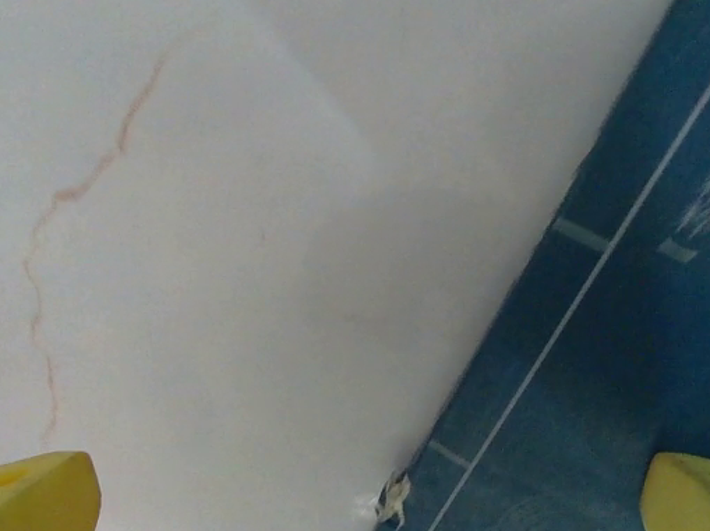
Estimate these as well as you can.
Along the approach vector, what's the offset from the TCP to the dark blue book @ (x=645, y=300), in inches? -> 0.3 in
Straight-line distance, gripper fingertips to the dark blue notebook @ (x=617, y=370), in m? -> 0.045 m
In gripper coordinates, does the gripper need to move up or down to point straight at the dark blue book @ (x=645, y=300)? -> up
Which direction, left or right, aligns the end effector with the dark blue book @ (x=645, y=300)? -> right
